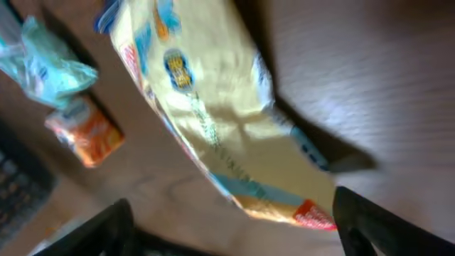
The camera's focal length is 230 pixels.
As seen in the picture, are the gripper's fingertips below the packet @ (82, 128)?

yes

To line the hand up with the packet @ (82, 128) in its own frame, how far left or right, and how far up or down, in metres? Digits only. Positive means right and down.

[-0.162, 0.037]

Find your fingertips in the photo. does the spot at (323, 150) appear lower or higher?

higher

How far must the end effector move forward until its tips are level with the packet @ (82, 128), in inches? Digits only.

6.3

